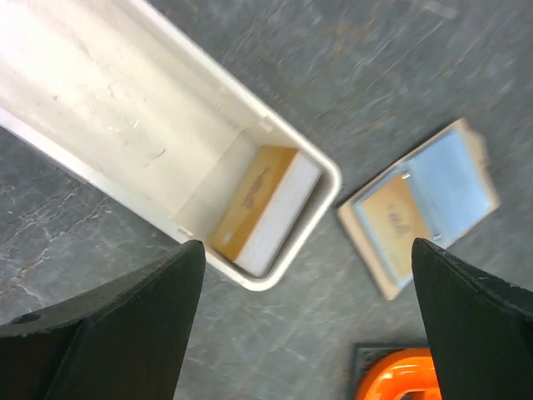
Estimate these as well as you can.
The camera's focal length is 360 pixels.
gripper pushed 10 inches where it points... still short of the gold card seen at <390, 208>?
No
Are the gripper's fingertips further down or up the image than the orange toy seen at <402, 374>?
In the image, the gripper's fingertips appear further up.
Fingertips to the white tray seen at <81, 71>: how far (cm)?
Straight-line range from the fingertips to the white tray seen at <81, 71>: 19.8 centimeters.
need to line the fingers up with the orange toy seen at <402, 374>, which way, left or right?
To center on the orange toy seen at <402, 374>, the arm must translate right.
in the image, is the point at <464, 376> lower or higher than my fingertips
The point at <464, 376> is lower in the image.
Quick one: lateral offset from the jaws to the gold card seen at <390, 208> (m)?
Measured sideways from the fingers, the position of the gold card seen at <390, 208> is 0.073 meters right.
